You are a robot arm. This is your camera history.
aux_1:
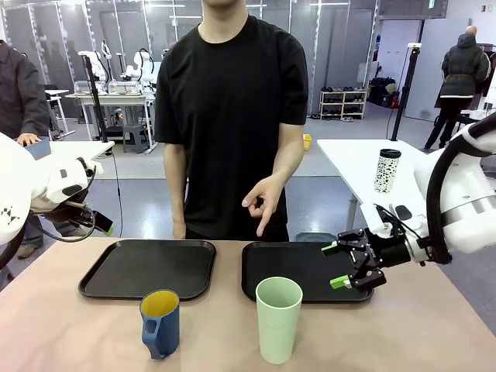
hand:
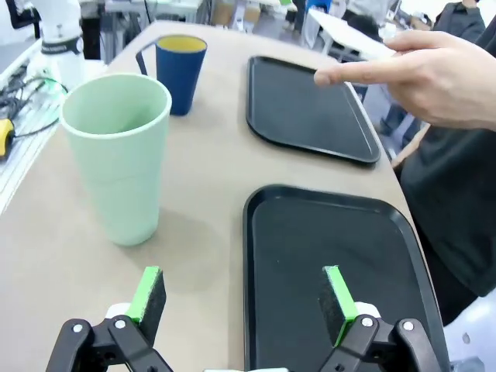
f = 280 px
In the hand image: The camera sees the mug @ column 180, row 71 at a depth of 37.5 cm.
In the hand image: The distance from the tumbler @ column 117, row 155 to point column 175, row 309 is 16.6 cm.
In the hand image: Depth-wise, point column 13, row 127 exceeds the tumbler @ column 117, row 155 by 29.3 cm.
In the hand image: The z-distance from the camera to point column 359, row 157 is 48.3 cm.
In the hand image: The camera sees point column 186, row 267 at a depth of 28.9 cm.
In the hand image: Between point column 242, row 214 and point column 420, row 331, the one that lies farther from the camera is point column 242, row 214.
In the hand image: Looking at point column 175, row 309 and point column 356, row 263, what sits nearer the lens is point column 175, row 309.
